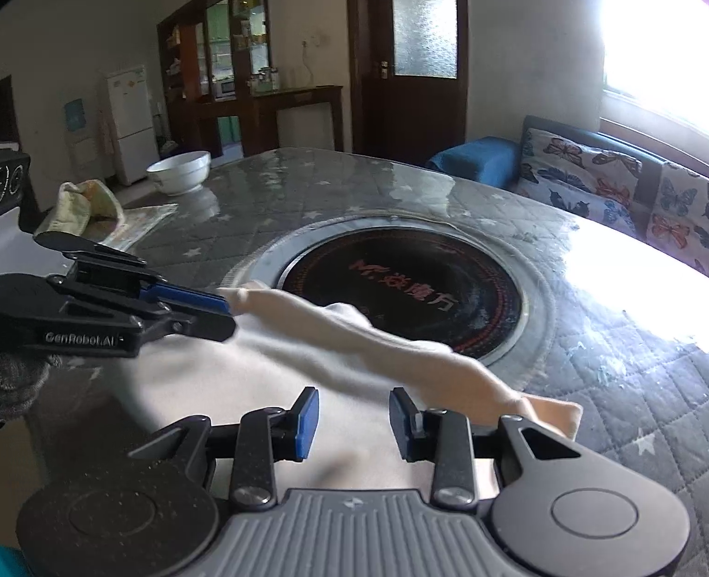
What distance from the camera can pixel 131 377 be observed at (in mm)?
185

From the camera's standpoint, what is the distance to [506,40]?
4.523 ft

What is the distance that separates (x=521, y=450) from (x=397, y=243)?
0.335 metres

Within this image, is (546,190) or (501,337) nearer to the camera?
(501,337)

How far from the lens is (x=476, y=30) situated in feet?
4.739

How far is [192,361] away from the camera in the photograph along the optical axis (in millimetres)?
202

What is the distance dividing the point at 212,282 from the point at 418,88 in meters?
2.252

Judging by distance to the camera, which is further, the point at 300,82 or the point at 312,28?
the point at 300,82

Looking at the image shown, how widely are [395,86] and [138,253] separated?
2302 millimetres

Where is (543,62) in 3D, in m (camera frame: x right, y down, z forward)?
(0.997, -1.224, 1.332)

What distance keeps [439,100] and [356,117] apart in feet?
2.007

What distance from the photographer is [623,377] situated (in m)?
0.207

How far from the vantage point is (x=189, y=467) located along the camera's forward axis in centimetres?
6.2

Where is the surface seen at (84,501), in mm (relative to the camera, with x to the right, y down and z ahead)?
(-50, 38, 39)

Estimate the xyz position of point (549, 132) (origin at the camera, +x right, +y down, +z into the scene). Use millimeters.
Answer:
(953, -782, 1373)

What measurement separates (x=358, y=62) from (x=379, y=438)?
2506 mm

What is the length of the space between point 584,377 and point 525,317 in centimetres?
7.8

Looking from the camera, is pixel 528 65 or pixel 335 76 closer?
pixel 528 65

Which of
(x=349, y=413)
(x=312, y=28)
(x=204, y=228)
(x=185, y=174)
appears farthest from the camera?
(x=312, y=28)

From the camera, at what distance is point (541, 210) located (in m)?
0.475

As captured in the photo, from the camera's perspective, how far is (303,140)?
254.3 cm

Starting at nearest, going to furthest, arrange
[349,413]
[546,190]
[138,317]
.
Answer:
[138,317] < [349,413] < [546,190]

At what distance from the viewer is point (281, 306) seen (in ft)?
0.834
